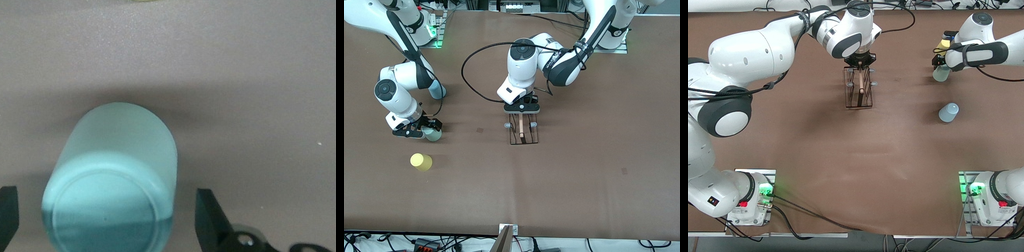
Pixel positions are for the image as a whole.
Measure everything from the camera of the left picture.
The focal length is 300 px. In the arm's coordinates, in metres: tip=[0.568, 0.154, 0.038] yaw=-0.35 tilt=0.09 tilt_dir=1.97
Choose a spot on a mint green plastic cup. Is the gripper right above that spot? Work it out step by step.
Mint green plastic cup: at (110, 191)
Spot straight below the gripper: (110, 196)
Gap right in the image: about 0.005 m
Gap up in the image: about 0.020 m
Image right, in the arm's axes = (cos(yaw), sin(yaw)) = (cos(-0.35), sin(-0.35)) = (0.939, -0.343)
Image up, in the arm's axes = (-sin(yaw), cos(yaw)) = (0.343, 0.939)
Move = gap right * image right + gap up * image up = 0.005 * (0.939, -0.343) + 0.020 * (0.343, 0.939) = (0.012, 0.017) m
Goal = tip + move = (0.568, 0.154) + (0.012, 0.017) = (0.580, 0.171) m
Distance to move = sqrt(0.012^2 + 0.017^2) = 0.021 m
Lined up (within 0.02 m)? 0.021 >= 0.02, so no
